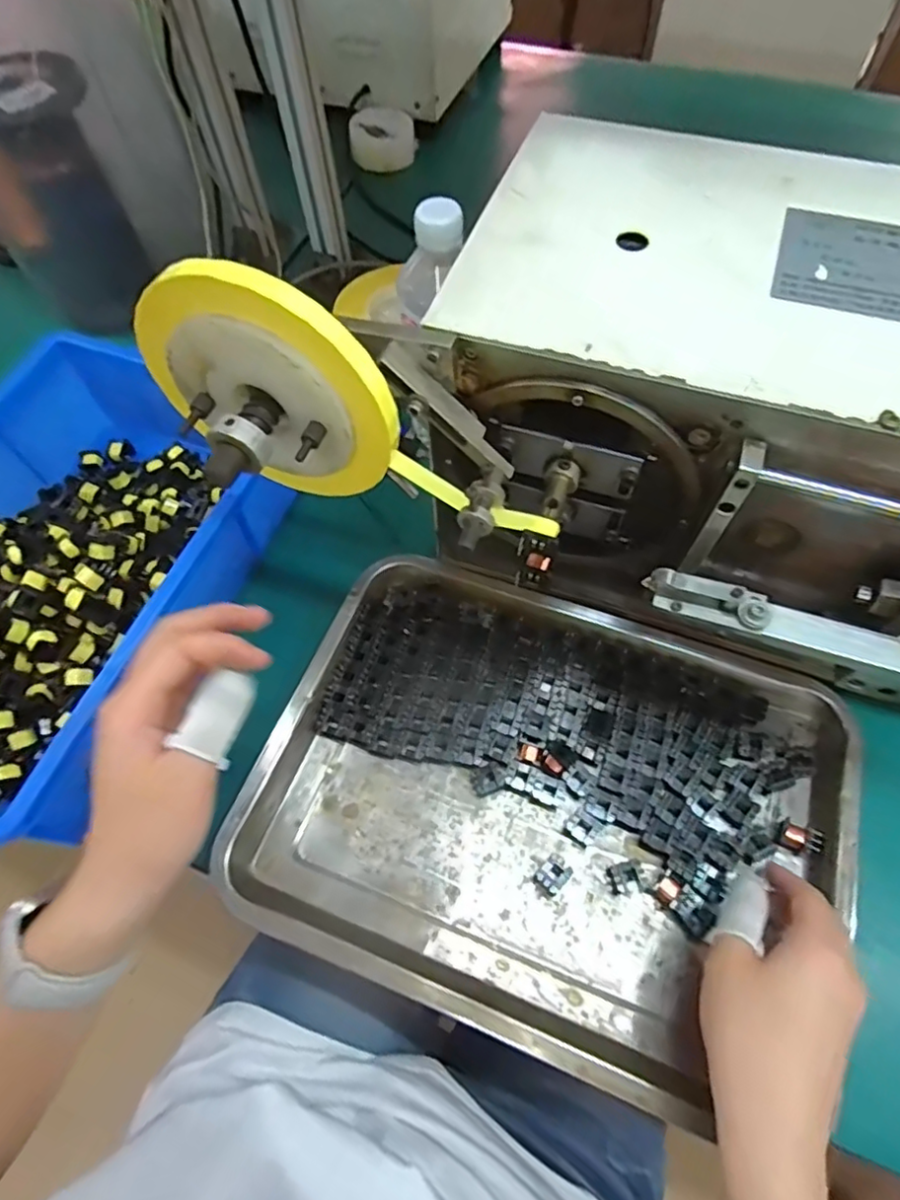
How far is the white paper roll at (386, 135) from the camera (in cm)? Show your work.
Endpoints: (349, 142), (417, 142)
Physical size ~ 9.0 cm
Size in pixels = 417 - 349 = 68 px
Focal length ~ 610 px
Distance = focal length * physical size / size in pixels = 610 * 9.0 / 68 = 80.7 cm
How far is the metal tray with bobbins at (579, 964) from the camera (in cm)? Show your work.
Endpoints: (302, 675), (853, 932)
Physical size ~ 42.2 cm
Size in pixels = sqrt((853 - 302)**2 + (932 - 675)**2) = 608 px
Distance = focal length * physical size / size in pixels = 610 * 42.2 / 608 = 42.3 cm
